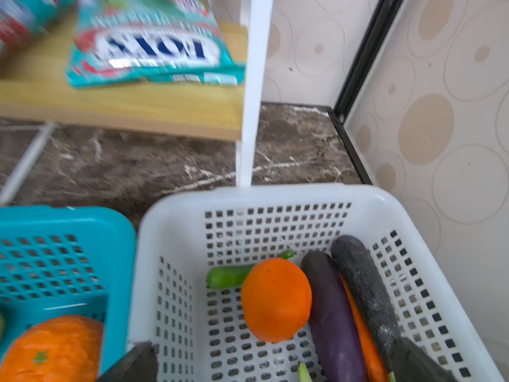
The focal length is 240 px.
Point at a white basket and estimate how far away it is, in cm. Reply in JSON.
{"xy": [266, 195], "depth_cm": 24.1}
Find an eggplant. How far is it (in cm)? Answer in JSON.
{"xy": [333, 329], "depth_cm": 23.9}
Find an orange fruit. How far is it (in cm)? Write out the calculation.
Location: (276, 300)
Edges: (243, 308), (311, 291)
Size in pixels = √((311 − 243)² + (308 − 291)²) = 70 px
True size ≈ 6.7 cm
Depth = focal length × true size ÷ size in pixels = 240 × 6.7 ÷ 70 = 23.0 cm
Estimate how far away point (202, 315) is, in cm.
26.0
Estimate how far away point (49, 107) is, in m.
0.169
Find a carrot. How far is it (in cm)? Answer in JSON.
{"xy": [365, 348], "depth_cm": 24.6}
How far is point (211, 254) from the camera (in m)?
0.270
